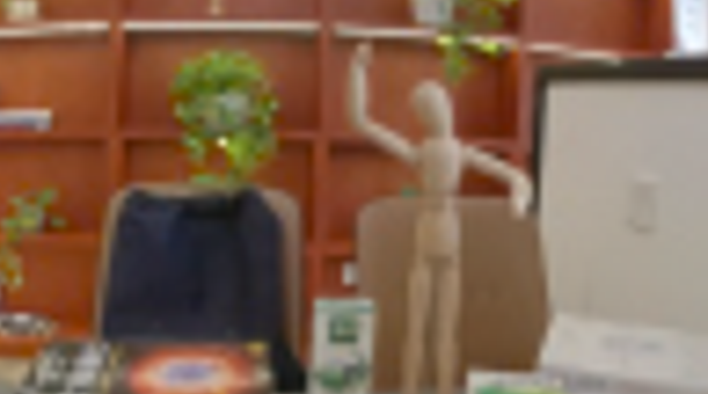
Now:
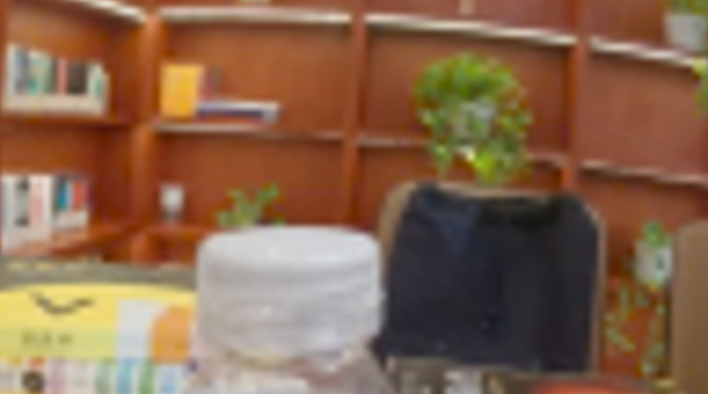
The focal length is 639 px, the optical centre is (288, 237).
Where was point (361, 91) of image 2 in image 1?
[122, 93]
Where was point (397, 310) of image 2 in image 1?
[118, 297]
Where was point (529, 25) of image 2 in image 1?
[278, 17]
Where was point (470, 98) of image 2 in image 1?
[221, 91]
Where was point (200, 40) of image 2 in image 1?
out of view
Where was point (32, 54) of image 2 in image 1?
out of view
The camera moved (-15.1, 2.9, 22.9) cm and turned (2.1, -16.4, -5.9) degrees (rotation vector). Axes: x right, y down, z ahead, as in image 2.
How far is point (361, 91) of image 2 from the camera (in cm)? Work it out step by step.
In image 1: (122, 93)
Lens distortion: too large to triangulate
Depth by eye ≈ 229.4 cm
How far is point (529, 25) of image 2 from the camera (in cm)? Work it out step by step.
In image 1: (278, 17)
Lens distortion: too large to triangulate
Depth by eye ≈ 206.1 cm
